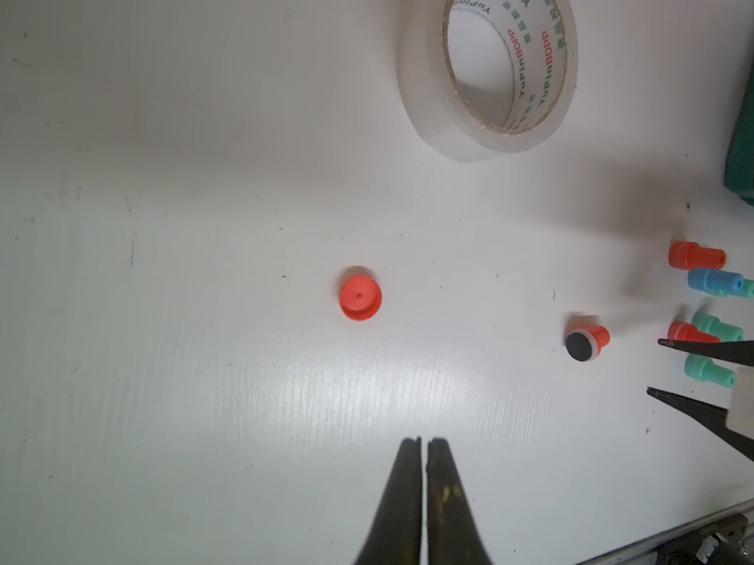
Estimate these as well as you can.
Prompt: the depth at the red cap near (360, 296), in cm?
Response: 20.6 cm

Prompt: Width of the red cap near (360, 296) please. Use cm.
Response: 2.7 cm

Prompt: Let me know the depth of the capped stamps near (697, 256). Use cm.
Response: 30.7 cm

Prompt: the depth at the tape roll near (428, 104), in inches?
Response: 7.1 in

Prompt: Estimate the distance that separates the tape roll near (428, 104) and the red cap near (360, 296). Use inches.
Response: 4.4 in

